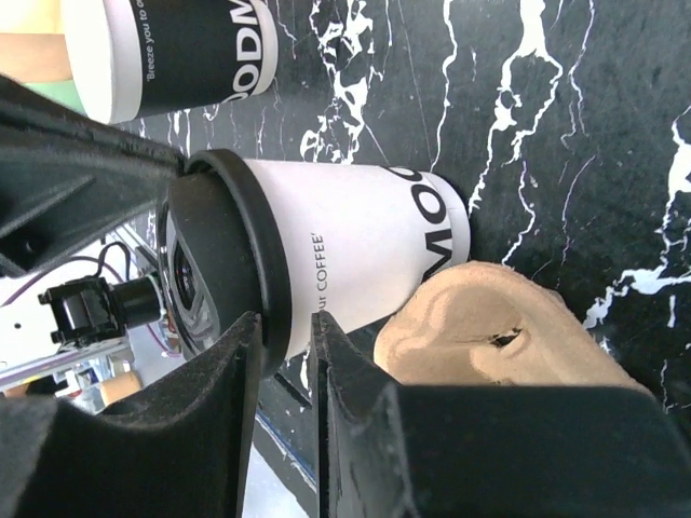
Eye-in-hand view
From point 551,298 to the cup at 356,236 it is 6.8 centimeters.
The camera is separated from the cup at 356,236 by 17.5 centimeters.
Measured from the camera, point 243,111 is 34.8 centimeters away.
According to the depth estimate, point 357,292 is 17.8 centimeters from the camera.
